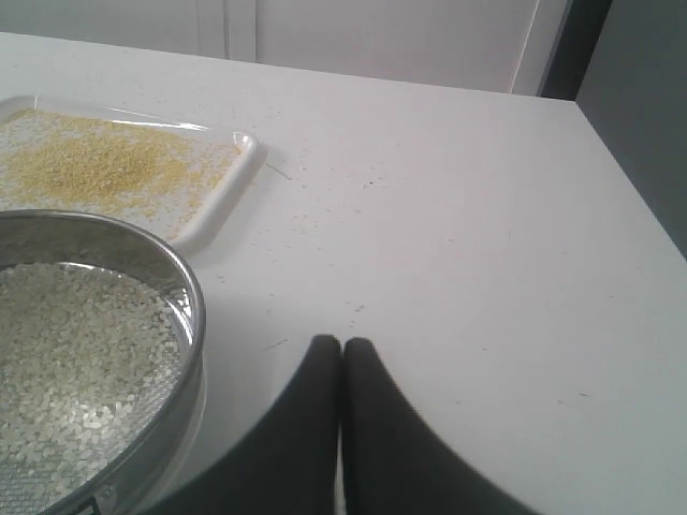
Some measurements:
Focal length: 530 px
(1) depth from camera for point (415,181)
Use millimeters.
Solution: 515 millimeters
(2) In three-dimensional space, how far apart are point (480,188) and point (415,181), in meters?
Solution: 0.063 meters
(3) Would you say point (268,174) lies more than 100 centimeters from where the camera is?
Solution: no
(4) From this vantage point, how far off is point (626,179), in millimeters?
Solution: 543 millimeters
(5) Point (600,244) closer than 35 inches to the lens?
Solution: yes
